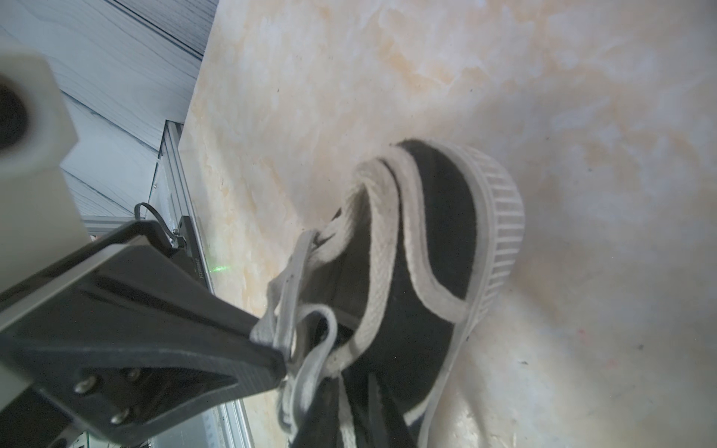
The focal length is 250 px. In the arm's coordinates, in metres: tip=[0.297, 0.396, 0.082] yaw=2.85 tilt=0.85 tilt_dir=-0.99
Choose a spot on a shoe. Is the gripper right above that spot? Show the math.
Shoe: at (387, 286)
Spot straight below the gripper: (355, 380)
Error right in the picture ≈ 0.020 m
Error up in the picture ≈ 0.036 m
Picture right, in the arm's axes = (cos(yaw), sin(yaw)) = (cos(2.85), sin(2.85)) = (-0.958, 0.287)
Picture up, in the arm's axes = (-sin(yaw), cos(yaw)) = (-0.287, -0.958)
Move = error right × picture right + error up × picture up = 0.020 × (-0.958, 0.287) + 0.036 × (-0.287, -0.958) = (-0.029, -0.029) m
Goal = tip + move = (0.297, 0.396) + (-0.029, -0.029) = (0.268, 0.367) m
Length of the move = √((-0.029)² + (-0.029)²) = 0.041 m
Lined up (within 0.02 m)? 0.041 ≥ 0.02, so no
